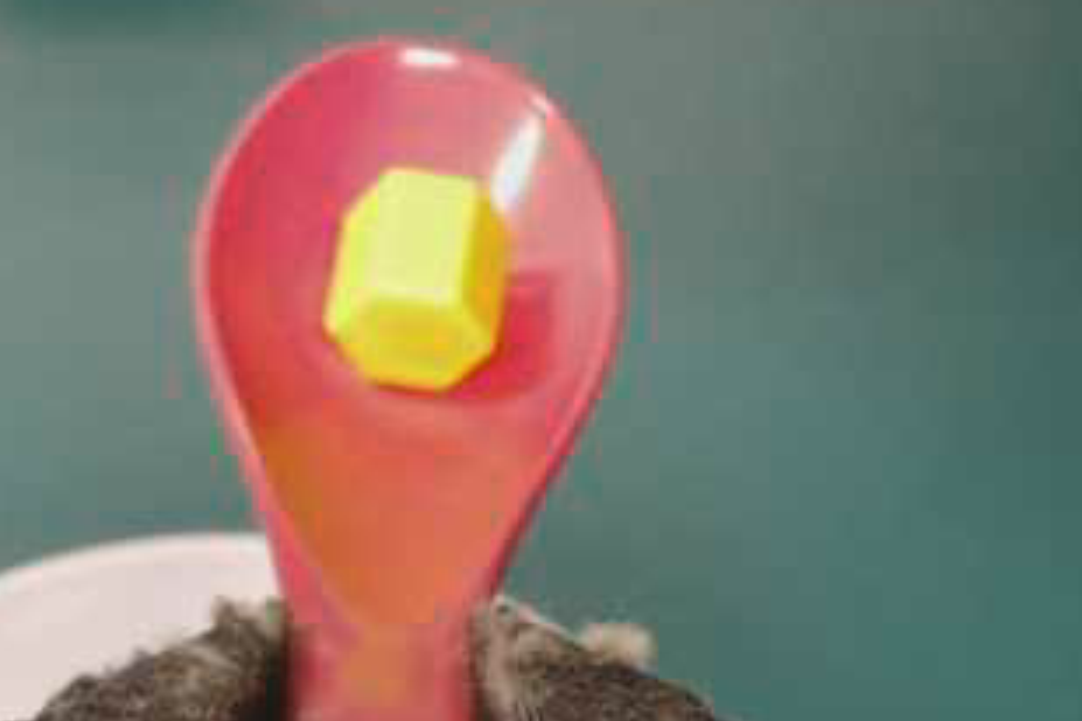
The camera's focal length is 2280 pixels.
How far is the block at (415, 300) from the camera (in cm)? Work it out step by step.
True span ≈ 1.8 cm
Edge pixels: (401, 387), (437, 173)
Span in pixels = √((437 − 401)² + (387 − 173)²) = 217 px
Depth = focal length × true span ÷ span in pixels = 2280 × 1.8 ÷ 217 = 18.9 cm
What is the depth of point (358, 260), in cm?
18.5
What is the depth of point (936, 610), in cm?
44.2
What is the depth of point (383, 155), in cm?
20.3
